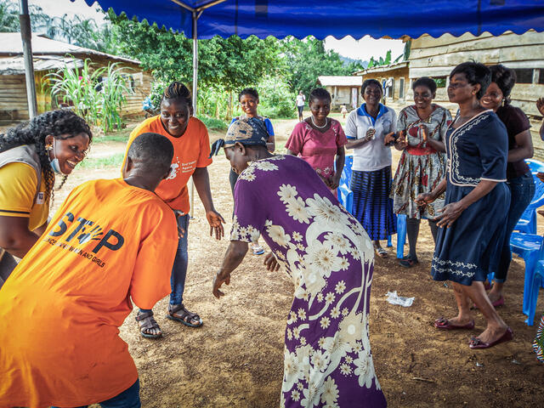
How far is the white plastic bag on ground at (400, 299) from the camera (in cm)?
362.9
